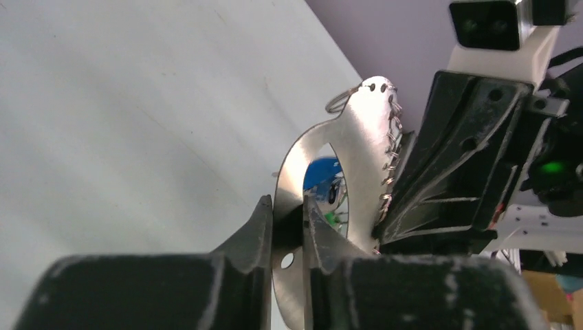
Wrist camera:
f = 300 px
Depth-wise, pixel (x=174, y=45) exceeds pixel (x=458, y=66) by 15.3cm.
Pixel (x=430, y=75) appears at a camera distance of 63.6cm.
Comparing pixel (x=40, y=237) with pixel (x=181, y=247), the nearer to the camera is pixel (x=40, y=237).
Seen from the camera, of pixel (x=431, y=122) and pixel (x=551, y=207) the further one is pixel (x=551, y=207).
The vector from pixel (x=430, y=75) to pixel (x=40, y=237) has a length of 68.7cm.
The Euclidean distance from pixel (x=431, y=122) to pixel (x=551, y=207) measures 17.3cm.
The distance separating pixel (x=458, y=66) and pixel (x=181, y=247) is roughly 28.4cm.
